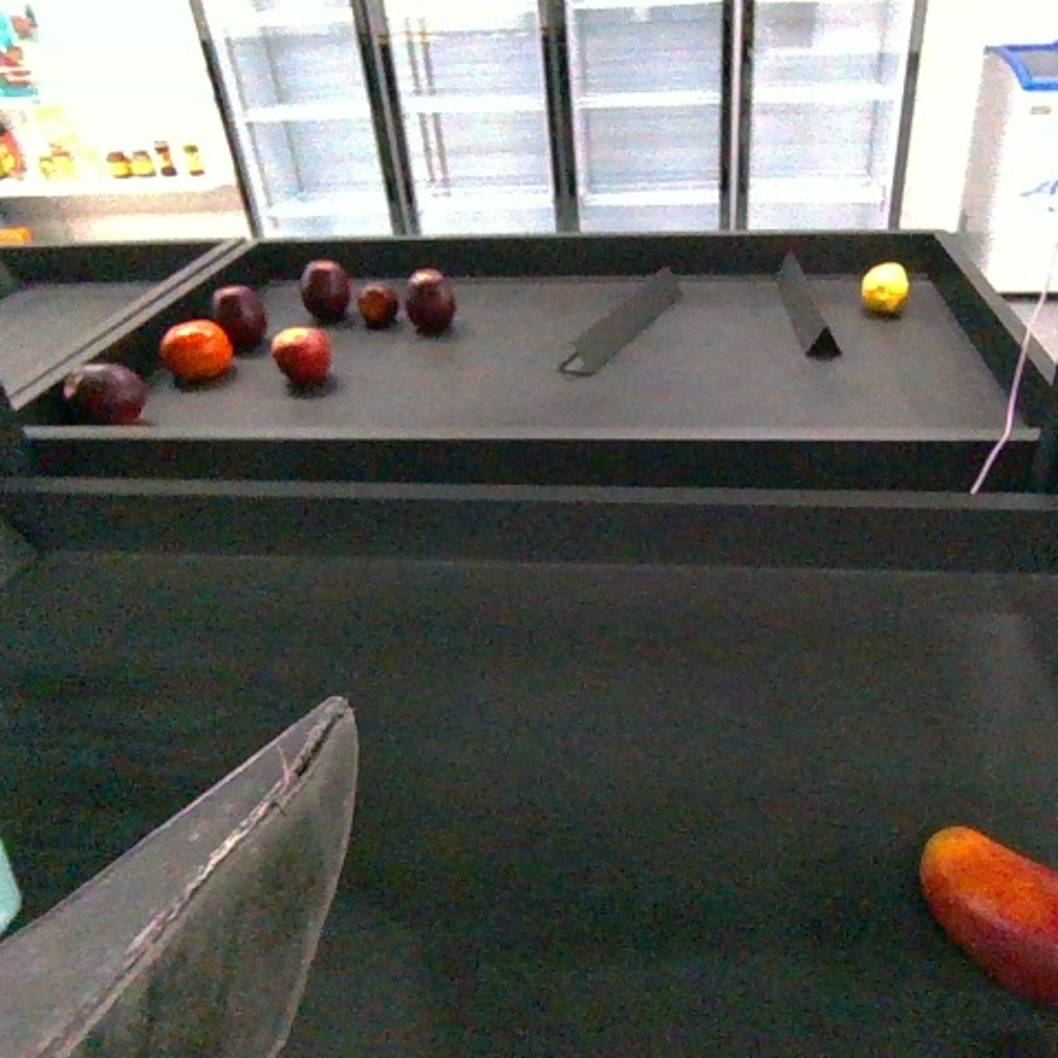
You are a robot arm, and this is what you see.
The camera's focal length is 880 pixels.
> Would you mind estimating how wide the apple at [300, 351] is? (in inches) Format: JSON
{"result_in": 2.9}
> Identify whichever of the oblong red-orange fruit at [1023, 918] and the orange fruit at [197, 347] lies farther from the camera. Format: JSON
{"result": "orange fruit"}
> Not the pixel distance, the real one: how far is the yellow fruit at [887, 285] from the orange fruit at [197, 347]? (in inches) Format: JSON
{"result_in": 38.3}
